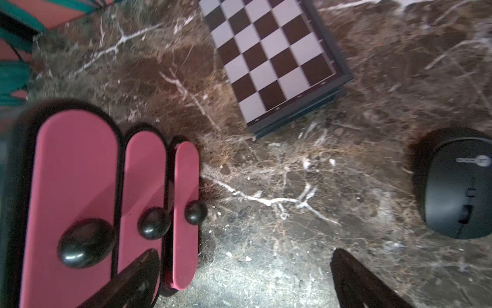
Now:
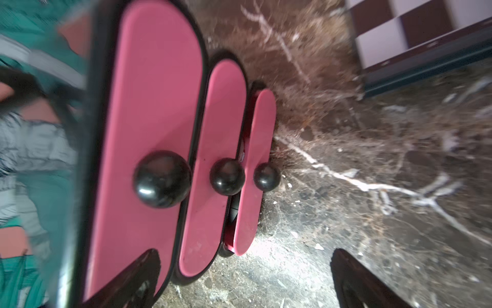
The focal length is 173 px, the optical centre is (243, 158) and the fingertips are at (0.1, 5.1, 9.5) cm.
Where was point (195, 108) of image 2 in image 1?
[115, 175]
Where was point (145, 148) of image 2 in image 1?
[68, 222]
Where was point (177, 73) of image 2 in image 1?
[94, 155]
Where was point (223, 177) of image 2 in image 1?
[149, 225]
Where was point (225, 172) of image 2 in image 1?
[150, 220]
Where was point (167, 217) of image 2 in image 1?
[97, 273]
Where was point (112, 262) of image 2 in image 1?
out of view
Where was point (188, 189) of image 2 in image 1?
[113, 244]
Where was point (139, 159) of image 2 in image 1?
[63, 232]
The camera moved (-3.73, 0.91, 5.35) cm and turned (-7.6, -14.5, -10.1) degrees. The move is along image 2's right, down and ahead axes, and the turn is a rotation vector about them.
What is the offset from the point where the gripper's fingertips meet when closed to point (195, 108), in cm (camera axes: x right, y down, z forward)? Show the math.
Match in image 1: (115, 175)
Lens distortion: small, but non-square pixels can throw off triangulation
Estimated depth ~ 12.1 cm
Right of the camera ~ -3.4 cm
Down from the camera ~ -3.2 cm
From the fingertips = (right, down, depth) - fingertips = (-3.4, -3.2, 12.1) - (0.1, 5.1, 9.5) = (-3.5, -8.3, 2.6) cm
Between the fingers? no
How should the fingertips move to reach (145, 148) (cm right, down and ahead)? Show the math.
Match in image 1: (68, 222)
Lens distortion: small, but non-square pixels can throw off triangulation
Estimated depth ~ 9.6 cm
Right of the camera = (x - centre x) * depth / focal length = (145 - 243) * 9.6 / 173 = -5.4 cm
Down from the camera = (y - centre y) * depth / focal length = (148 - 158) * 9.6 / 173 = -0.6 cm
From the fingertips = (right, down, depth) - fingertips = (-5.4, -0.6, 9.6) - (0.1, 5.1, 9.5) = (-5.5, -5.7, 0.1) cm
Between the fingers? no
